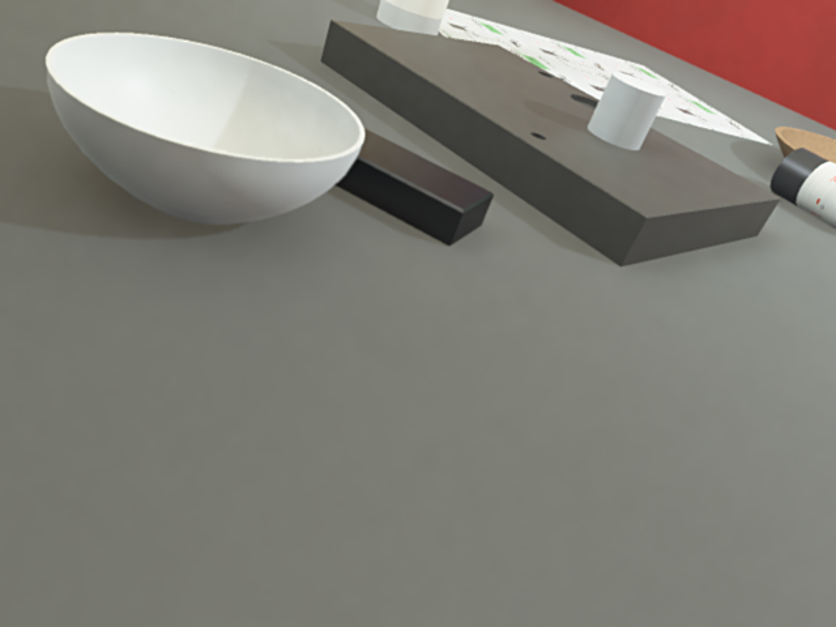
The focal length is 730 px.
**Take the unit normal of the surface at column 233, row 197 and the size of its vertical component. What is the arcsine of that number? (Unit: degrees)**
30 degrees

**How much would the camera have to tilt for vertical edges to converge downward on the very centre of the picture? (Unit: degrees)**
60 degrees

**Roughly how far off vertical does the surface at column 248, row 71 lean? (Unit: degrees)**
9 degrees

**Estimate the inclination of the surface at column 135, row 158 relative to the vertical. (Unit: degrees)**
18 degrees

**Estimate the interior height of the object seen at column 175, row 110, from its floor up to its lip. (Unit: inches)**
1.1in

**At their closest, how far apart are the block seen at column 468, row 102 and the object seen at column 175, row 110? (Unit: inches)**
4.0in

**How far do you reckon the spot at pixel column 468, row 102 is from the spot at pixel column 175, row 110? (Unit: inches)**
5.6in

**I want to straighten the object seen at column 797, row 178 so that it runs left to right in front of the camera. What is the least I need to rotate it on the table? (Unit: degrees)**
57 degrees

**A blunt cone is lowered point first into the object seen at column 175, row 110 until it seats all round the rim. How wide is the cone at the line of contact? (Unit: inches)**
3.4in

